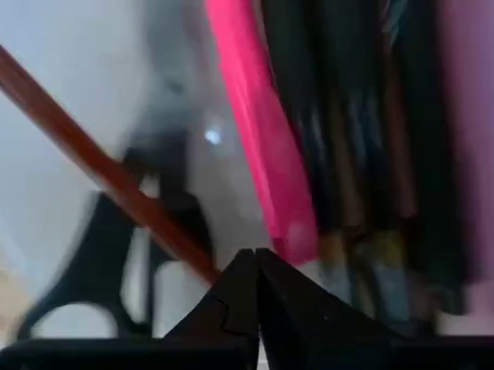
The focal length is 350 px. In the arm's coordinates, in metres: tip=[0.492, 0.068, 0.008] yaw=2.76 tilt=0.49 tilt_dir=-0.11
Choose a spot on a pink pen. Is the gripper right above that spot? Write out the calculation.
Pink pen: pixel (261, 129)
Where the gripper would land: (266, 239)
Gap right in the picture ≈ -0.001 m
Gap up in the picture ≈ 0.040 m
Picture right, in the arm's axes = (cos(yaw), sin(yaw)) = (cos(2.76), sin(2.76)) = (-0.928, 0.372)
Picture up, in the arm's axes = (-sin(yaw), cos(yaw)) = (-0.372, -0.928)
Move = gap right × picture right + gap up × picture up = -0.001 × (-0.928, 0.372) + 0.040 × (-0.372, -0.928) = (-0.014, -0.037) m
Target = tip + move = (0.492, 0.068) + (-0.014, -0.037) = (0.478, 0.031) m
Length of the move = √((-0.014)² + (-0.037)²) = 0.040 m
Lined up (within 0.02 m)? 0.040 ≥ 0.02, so no
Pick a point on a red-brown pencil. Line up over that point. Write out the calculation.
Red-brown pencil: pixel (194, 251)
Where the gripper would land: (266, 239)
Gap right in the picture ≈ -0.025 m
Gap up in the picture ≈ -0.009 m
Picture right, in the arm's axes = (cos(yaw), sin(yaw)) = (cos(2.76), sin(2.76)) = (-0.928, 0.372)
Picture up, in the arm's axes = (-sin(yaw), cos(yaw)) = (-0.372, -0.928)
Move = gap right × picture right + gap up × picture up = -0.025 × (-0.928, 0.372) + (-0.009) × (-0.372, -0.928) = (0.027, -0.001) m
Target = tip + move = (0.492, 0.068) + (0.027, -0.001) = (0.519, 0.067) m
Length of the move = √(0.027² + (-0.001)²) = 0.027 m
Lined up to begin with (within 0.02 m)? 0.027 ≥ 0.02, so no
